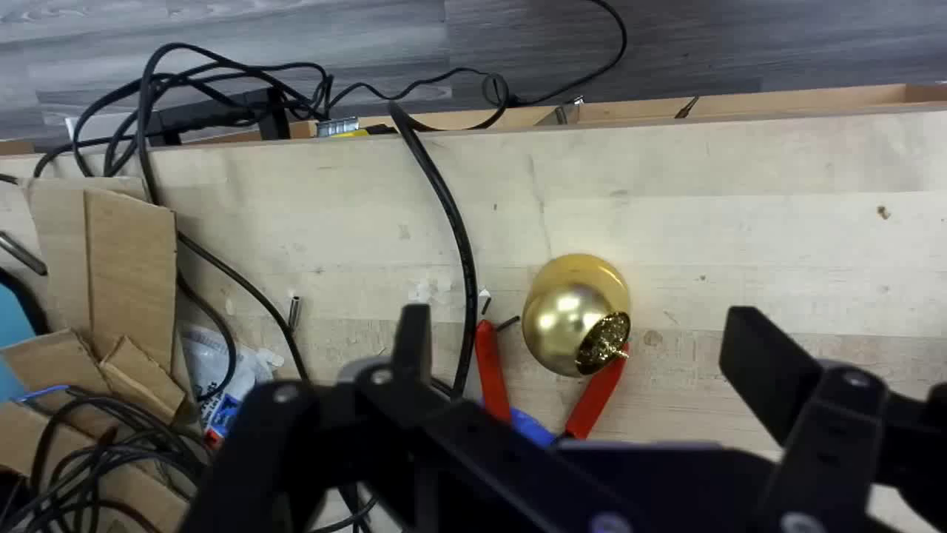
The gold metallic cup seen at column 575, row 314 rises 7.1 centimetres from the table.
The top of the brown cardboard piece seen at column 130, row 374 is 3.5 centimetres above the table.
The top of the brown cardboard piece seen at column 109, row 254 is 2.5 centimetres above the table.
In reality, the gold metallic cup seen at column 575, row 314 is 6.4 centimetres wide.
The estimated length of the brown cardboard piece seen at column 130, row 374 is 7.2 centimetres.
